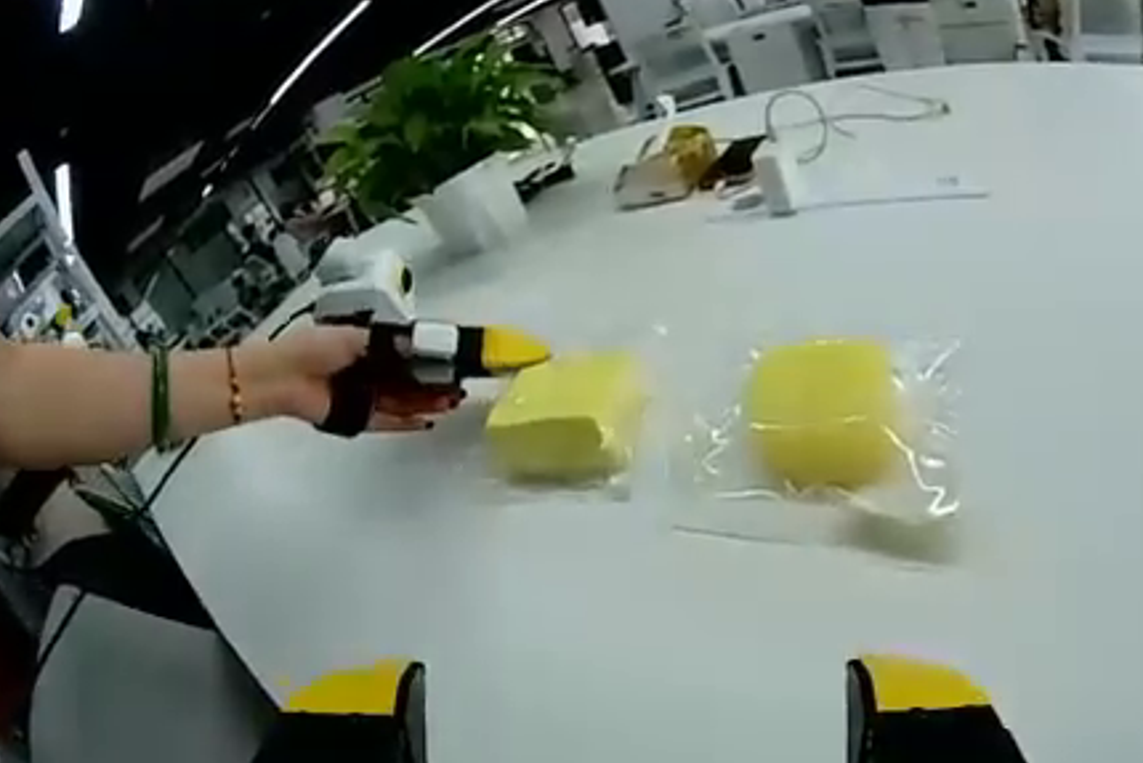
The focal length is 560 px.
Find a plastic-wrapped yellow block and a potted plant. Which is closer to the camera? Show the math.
Plastic-wrapped yellow block: at (567, 418), depth ≈ 32.5 cm
Potted plant: at (437, 126), depth ≈ 65.7 cm
Comparison: 32.5 < 65.7
Closer: plastic-wrapped yellow block
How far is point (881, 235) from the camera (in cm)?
41.1
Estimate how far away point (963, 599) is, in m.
0.191
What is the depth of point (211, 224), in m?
4.276
